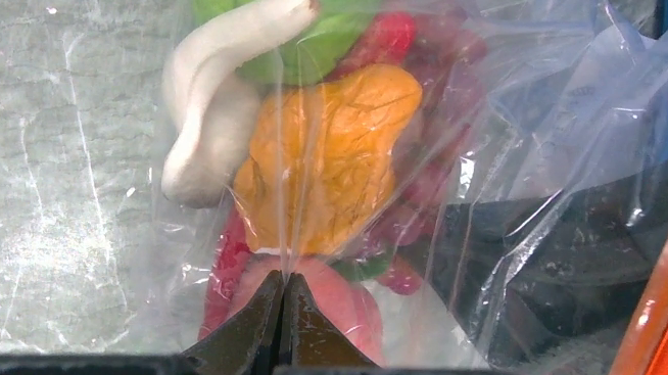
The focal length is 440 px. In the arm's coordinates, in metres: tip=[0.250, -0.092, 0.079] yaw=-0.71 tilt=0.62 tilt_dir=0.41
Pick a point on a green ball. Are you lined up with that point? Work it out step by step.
Green ball: at (315, 56)
Going straight down, the gripper lands at: (275, 258)
Error right in the image ~ 0.019 m
Error up in the image ~ 0.072 m
Image right, in the arm's axes = (cos(yaw), sin(yaw)) = (cos(-0.71), sin(-0.71)) = (0.758, -0.652)
Image up, in the arm's axes = (-sin(yaw), cos(yaw)) = (0.652, 0.758)
Move = error right * image right + error up * image up = 0.019 * (0.758, -0.652) + 0.072 * (0.652, 0.758) = (0.061, 0.042) m
New position = tip + move = (0.250, -0.092) + (0.061, 0.042) = (0.311, -0.050) m
Distance to move = sqrt(0.061**2 + 0.042**2) = 0.074 m
Lined up (within 0.02 m)? 0.074 >= 0.02, so no
